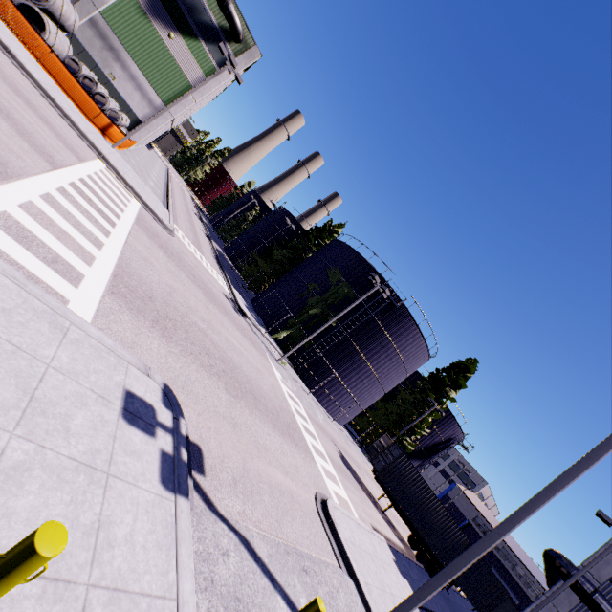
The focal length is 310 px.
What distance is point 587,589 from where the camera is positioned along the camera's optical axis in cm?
1494

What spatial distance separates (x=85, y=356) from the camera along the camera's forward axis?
519cm

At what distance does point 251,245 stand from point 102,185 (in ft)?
115

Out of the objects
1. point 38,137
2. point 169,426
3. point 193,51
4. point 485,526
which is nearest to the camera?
point 169,426

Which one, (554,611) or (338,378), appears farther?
(338,378)

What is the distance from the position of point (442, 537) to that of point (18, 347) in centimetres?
2565

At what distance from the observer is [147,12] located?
2456 centimetres

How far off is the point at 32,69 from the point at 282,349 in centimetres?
2409

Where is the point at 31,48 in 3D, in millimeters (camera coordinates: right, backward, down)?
(-15273, -17000, -14317)

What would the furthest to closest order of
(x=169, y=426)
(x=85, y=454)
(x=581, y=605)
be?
1. (x=581, y=605)
2. (x=169, y=426)
3. (x=85, y=454)

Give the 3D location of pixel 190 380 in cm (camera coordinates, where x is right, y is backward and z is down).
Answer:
(-329, -874, 212)

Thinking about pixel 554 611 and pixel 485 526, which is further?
pixel 485 526

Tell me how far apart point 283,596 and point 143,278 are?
9668mm

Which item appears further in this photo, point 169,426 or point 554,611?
point 554,611

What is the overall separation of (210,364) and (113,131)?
19.9 meters

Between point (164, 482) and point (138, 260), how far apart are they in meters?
8.89

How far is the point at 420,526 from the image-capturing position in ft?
67.4

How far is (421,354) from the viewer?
31.9 meters

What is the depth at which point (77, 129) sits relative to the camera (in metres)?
16.0

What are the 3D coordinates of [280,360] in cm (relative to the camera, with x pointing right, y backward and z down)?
(-196, -2370, 419)

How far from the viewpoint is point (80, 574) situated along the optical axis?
3.07m

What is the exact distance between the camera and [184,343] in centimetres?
1006

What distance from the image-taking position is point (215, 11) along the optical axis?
26.0 m
